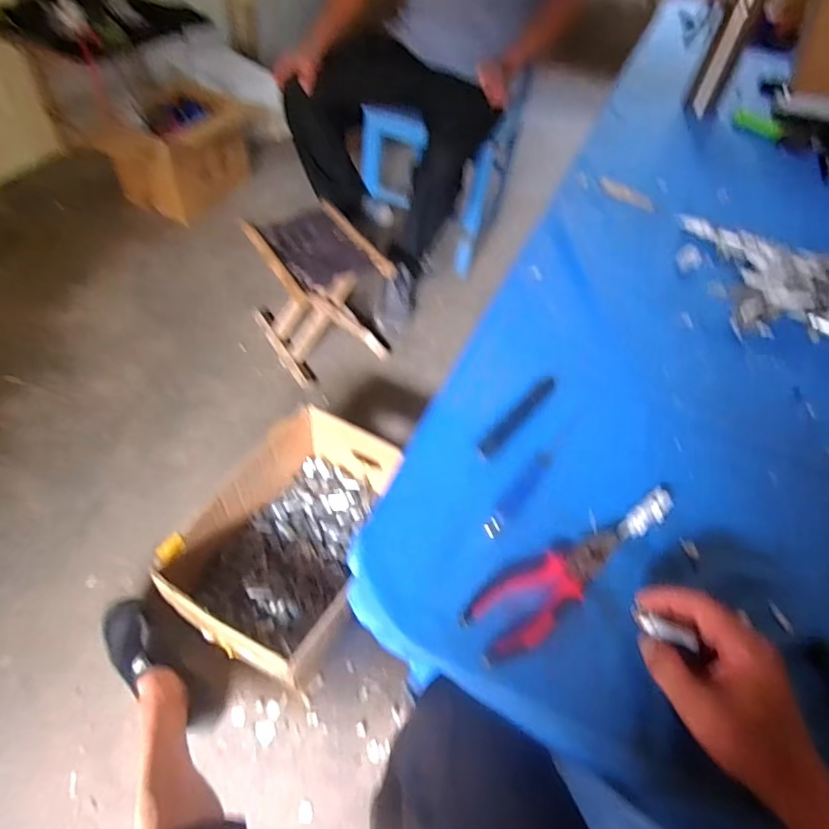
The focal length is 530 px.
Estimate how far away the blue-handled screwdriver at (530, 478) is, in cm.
52.0
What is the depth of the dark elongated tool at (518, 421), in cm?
56.7
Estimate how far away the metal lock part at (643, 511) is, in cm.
50.5
